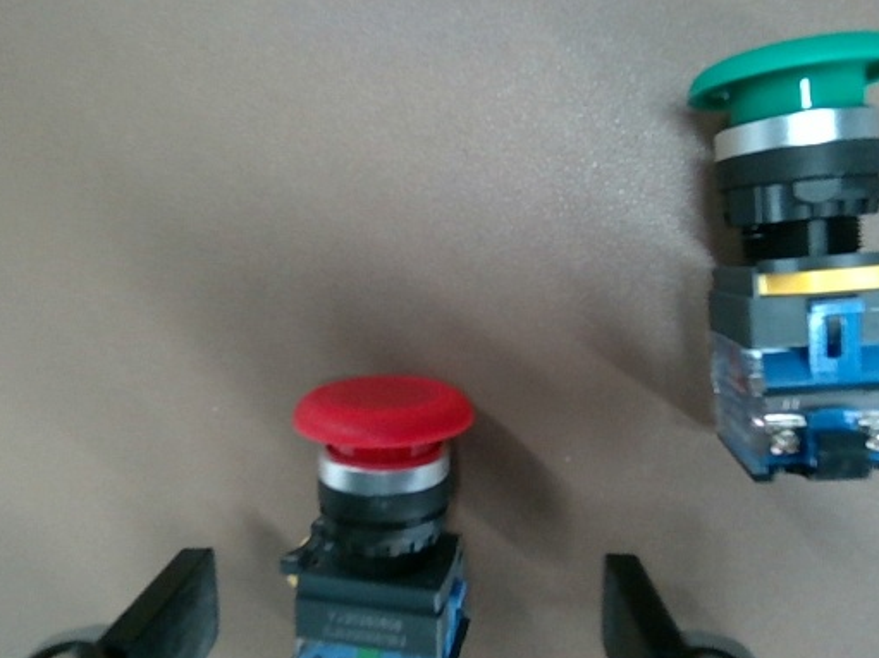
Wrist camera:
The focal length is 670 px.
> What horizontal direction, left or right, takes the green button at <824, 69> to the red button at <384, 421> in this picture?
left
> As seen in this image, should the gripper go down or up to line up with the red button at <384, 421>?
up
